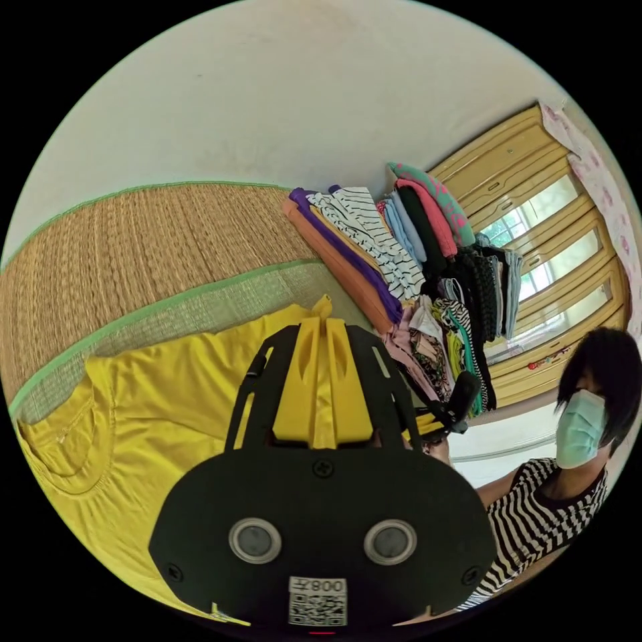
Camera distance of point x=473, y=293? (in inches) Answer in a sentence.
That's 39.6 in.
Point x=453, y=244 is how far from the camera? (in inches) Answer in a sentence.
It's about 37.7 in away.
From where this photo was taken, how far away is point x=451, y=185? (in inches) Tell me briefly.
Around 44.4 in.
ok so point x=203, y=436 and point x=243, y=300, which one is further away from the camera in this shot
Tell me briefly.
Probably point x=243, y=300.
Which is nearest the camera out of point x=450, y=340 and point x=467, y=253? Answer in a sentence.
The closer one is point x=450, y=340.
